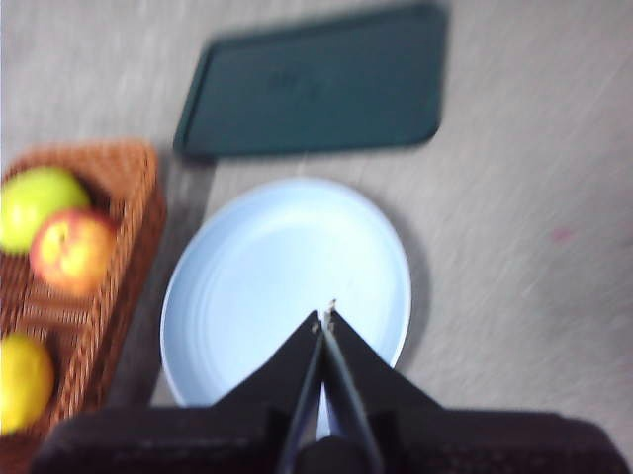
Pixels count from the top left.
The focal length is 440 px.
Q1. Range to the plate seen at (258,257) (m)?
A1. Roughly 0.383 m

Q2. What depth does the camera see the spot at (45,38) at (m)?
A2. Roughly 0.673 m

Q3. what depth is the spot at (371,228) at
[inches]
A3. Roughly 13.9 in

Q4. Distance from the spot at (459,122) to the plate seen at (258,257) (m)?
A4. Roughly 0.198 m

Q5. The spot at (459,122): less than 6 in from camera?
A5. No

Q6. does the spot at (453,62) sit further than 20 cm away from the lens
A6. Yes

